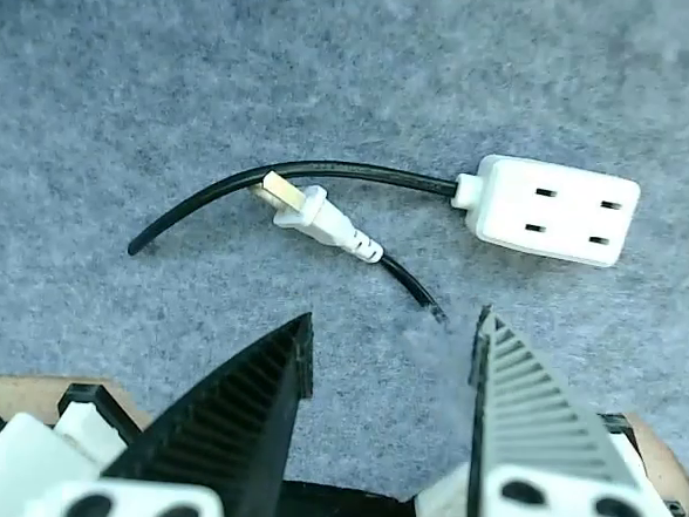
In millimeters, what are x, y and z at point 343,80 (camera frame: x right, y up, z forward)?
(0, 60, 177)

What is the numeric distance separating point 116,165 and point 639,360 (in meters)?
0.21

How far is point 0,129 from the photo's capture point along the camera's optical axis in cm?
18.8

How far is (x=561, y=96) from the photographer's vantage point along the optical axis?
0.578ft

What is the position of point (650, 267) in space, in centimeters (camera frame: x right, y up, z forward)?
(11.4, -0.3, 19.7)

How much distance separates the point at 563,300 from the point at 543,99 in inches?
3.01

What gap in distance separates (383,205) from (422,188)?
0.055 feet

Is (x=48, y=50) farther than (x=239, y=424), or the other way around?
(x=48, y=50)

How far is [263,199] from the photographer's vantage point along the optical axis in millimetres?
197

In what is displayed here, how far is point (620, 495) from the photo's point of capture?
75 mm

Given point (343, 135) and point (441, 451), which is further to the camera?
point (441, 451)

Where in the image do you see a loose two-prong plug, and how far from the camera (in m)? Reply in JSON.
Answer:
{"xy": [313, 215], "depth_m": 0.187}

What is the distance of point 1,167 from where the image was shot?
0.634 feet

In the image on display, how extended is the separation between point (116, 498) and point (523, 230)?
0.15 meters

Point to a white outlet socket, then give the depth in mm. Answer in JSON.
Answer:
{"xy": [556, 210], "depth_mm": 184}

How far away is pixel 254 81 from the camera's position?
0.585 feet

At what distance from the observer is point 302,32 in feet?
0.57

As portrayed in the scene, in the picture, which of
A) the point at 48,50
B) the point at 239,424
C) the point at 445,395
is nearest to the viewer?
the point at 239,424

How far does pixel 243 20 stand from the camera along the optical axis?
0.17 meters
